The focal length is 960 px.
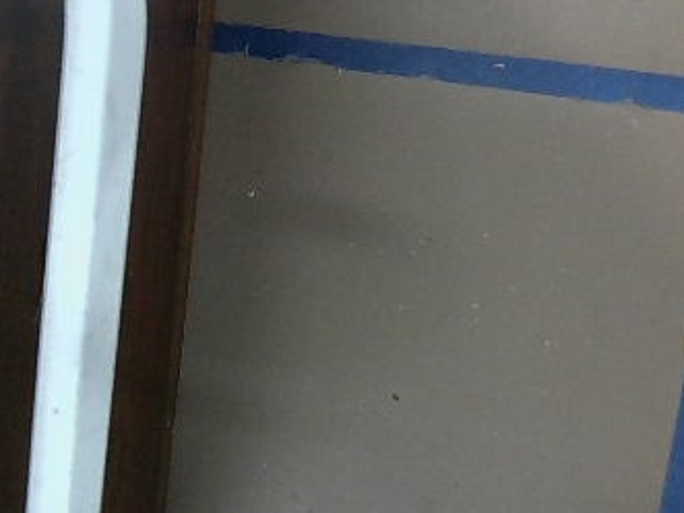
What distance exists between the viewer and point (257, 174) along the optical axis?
30.5 centimetres

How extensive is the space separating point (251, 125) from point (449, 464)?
12.4 cm

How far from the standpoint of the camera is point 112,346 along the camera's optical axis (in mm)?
152

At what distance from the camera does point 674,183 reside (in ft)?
0.903

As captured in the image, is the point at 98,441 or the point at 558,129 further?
the point at 558,129

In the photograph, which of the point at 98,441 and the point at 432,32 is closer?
the point at 98,441

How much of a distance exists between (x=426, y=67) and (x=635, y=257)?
8.2 cm

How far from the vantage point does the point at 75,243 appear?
0.141 meters

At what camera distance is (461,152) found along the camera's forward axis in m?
0.288

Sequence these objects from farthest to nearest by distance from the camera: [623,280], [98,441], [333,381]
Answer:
[333,381]
[623,280]
[98,441]

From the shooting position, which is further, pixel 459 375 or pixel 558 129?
pixel 459 375

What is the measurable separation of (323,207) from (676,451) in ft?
0.418

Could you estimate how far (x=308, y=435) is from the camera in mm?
318

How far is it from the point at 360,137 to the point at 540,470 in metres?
0.116

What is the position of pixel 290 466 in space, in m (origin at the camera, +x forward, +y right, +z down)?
(0.322, -0.017, 0.069)

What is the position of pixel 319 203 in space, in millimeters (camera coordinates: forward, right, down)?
(302, -7, -17)

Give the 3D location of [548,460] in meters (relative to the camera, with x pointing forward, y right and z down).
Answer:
(0.300, 0.063, 0.062)

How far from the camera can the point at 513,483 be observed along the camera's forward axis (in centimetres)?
30.4

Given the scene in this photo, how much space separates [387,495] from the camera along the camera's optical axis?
0.315m

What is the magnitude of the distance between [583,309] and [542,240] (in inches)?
0.93

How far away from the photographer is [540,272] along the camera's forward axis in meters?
0.289

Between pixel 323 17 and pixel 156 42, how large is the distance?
0.057 meters

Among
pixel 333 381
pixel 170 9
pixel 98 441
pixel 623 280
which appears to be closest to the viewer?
pixel 98 441
